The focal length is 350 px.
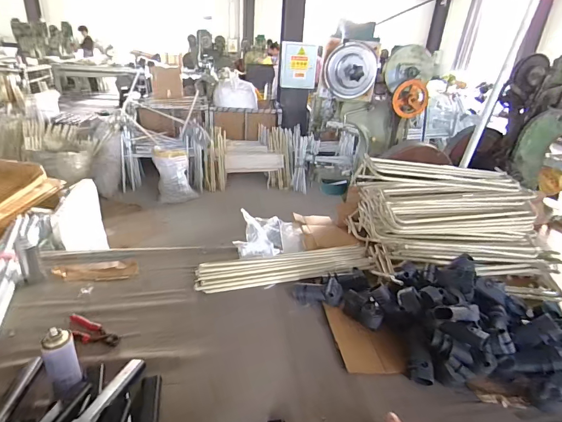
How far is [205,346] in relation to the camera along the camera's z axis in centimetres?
101.8

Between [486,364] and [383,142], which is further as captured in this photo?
[383,142]

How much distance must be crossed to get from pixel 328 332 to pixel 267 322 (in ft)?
0.641

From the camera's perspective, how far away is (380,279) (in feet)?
4.058

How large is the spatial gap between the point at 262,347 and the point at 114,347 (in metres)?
0.420

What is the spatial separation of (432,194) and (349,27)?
940mm

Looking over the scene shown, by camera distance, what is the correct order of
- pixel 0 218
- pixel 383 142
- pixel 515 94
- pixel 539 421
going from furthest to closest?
pixel 515 94 > pixel 383 142 > pixel 0 218 > pixel 539 421

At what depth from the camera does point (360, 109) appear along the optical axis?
1721 mm

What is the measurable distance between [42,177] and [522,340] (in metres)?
2.211

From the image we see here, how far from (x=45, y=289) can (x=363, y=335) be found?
1072 millimetres

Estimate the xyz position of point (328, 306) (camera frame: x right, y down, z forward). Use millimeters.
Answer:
(158, 316, 1163)

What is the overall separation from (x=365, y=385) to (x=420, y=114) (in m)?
1.322

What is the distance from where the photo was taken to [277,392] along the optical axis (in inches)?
35.68

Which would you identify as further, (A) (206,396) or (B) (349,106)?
(B) (349,106)

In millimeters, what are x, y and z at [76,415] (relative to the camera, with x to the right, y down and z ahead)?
(-431, 431, 738)

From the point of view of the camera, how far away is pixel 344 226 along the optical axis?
5.836 ft

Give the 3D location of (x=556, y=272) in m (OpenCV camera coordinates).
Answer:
(1.103, 0.246, 1.398)

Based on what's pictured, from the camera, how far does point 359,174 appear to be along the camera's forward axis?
1.662 m

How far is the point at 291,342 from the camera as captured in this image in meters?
1.040

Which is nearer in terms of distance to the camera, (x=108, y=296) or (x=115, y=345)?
(x=115, y=345)

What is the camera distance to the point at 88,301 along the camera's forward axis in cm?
116.4

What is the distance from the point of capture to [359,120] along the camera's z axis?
5.820ft

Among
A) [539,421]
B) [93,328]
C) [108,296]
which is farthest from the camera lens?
[108,296]
